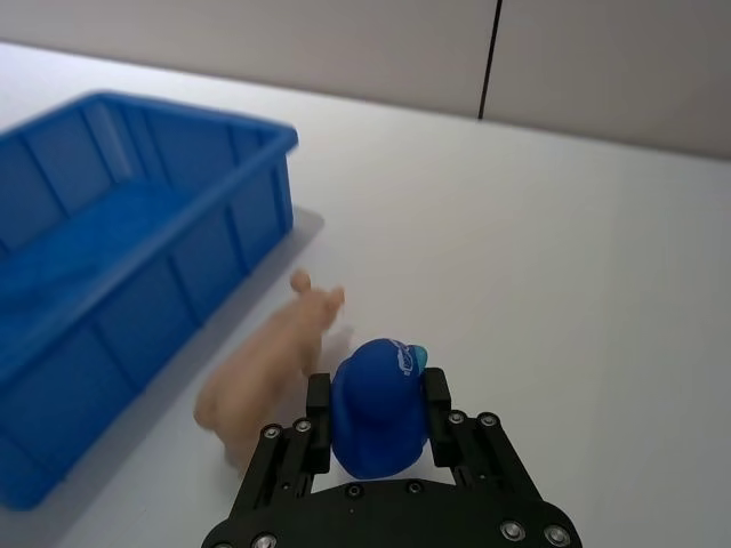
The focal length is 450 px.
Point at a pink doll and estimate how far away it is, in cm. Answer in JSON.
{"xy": [271, 368], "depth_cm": 18.2}
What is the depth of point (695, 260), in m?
0.295
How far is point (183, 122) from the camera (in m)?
0.310
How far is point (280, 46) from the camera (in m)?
0.495
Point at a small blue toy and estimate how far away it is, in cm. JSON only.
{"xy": [379, 392], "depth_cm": 15.5}
